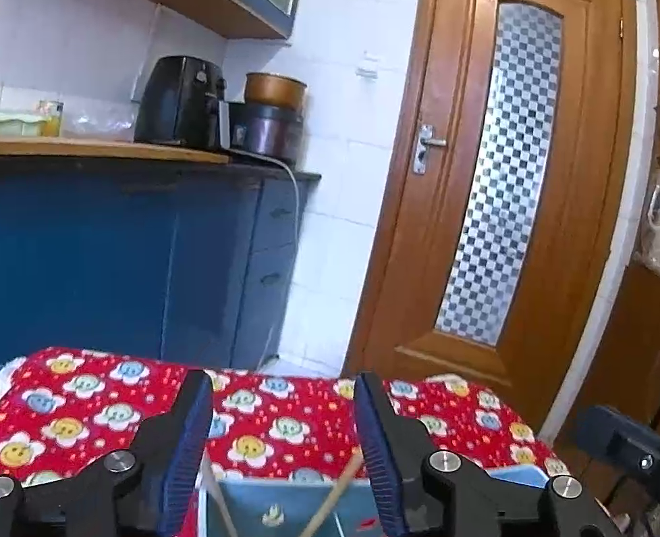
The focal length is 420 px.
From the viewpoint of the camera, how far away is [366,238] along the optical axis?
1565 mm

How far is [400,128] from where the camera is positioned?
1.45 meters

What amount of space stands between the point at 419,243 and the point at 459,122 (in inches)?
18.38

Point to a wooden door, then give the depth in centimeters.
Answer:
[498,163], 137.3 centimeters

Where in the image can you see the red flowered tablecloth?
(81, 419)

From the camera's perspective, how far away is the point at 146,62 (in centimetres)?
120.7

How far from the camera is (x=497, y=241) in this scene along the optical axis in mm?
1420

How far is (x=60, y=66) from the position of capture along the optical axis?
896 mm

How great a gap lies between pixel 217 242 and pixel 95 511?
41.80 inches

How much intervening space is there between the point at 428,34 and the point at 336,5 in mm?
392

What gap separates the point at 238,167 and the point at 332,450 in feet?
2.71

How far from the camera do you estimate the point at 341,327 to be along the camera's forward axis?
1.66m

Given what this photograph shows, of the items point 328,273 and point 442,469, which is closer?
point 442,469

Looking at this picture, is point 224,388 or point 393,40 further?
point 393,40

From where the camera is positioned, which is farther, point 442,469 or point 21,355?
point 21,355

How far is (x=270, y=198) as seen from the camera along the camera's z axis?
1.29 metres

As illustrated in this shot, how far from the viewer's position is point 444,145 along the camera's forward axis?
1413 millimetres

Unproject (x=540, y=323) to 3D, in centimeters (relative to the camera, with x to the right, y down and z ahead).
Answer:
(78.5, 20.0, 140.3)

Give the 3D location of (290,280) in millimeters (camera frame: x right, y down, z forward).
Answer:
(-157, 49, 1658)
